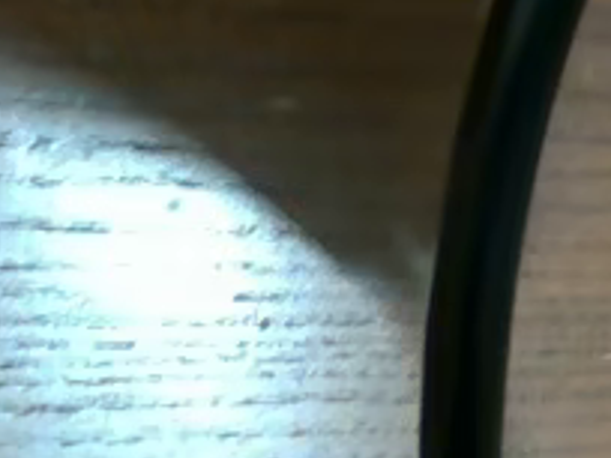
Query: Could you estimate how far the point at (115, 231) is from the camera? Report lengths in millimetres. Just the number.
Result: 97
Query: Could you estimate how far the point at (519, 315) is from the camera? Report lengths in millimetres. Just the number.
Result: 113
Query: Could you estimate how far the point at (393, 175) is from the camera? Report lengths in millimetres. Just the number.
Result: 98
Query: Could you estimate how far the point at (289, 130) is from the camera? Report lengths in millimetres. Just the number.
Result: 93
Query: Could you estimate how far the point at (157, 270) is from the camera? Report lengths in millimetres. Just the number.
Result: 100
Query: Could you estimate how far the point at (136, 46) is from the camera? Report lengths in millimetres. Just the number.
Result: 85
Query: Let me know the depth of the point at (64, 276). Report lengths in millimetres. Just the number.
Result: 99
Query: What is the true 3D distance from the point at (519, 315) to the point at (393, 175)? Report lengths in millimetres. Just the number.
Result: 28
